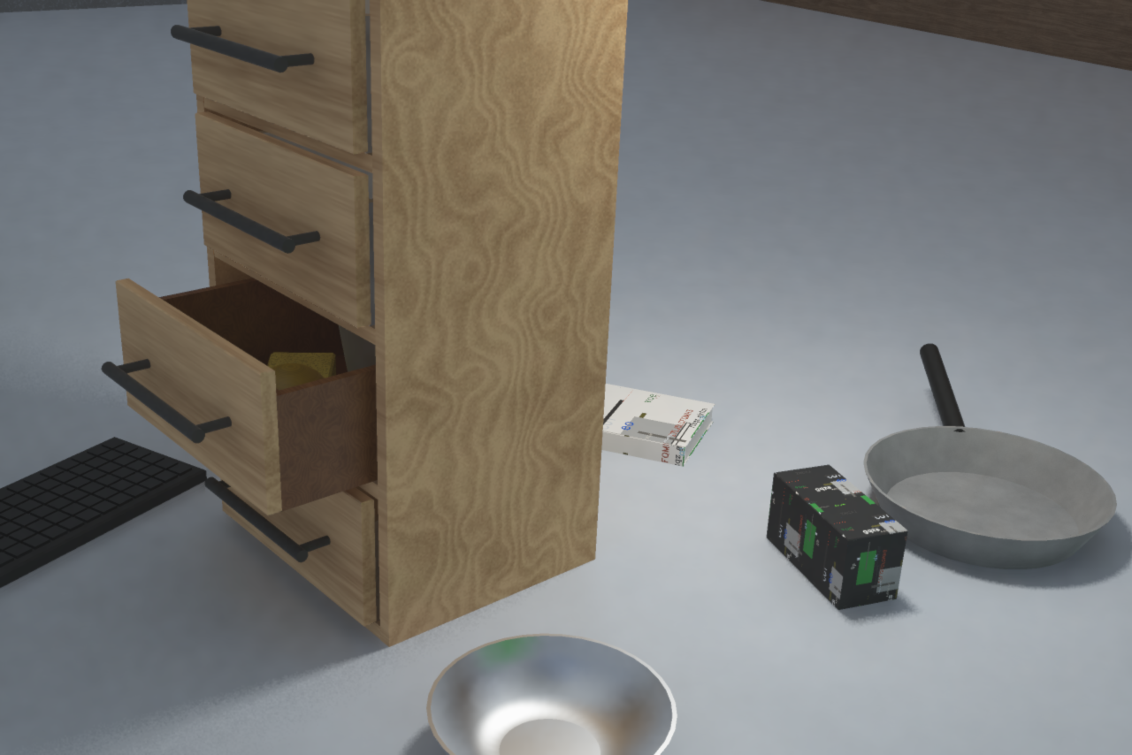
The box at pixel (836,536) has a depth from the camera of 3.7 ft.
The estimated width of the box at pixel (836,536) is 0.3 ft.
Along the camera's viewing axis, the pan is 4.5 ft out.
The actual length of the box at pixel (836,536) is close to 0.5 ft.
